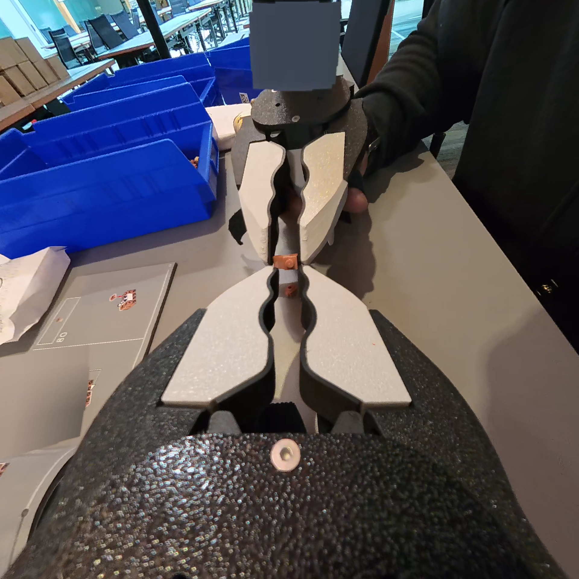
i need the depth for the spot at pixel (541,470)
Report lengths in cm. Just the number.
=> 13.0
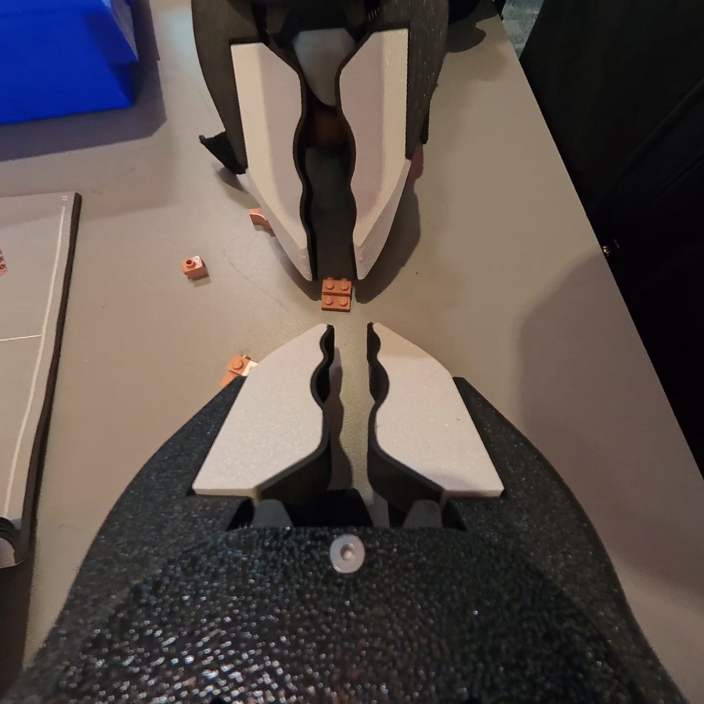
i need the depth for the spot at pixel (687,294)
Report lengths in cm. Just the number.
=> 15.5
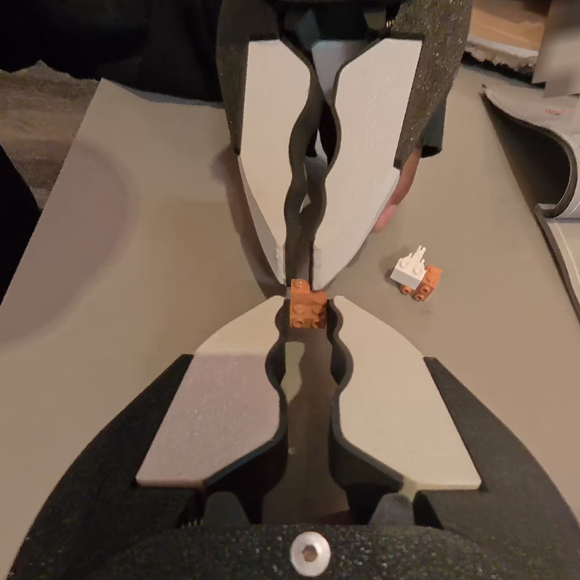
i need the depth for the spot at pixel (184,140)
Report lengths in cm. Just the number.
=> 25.1
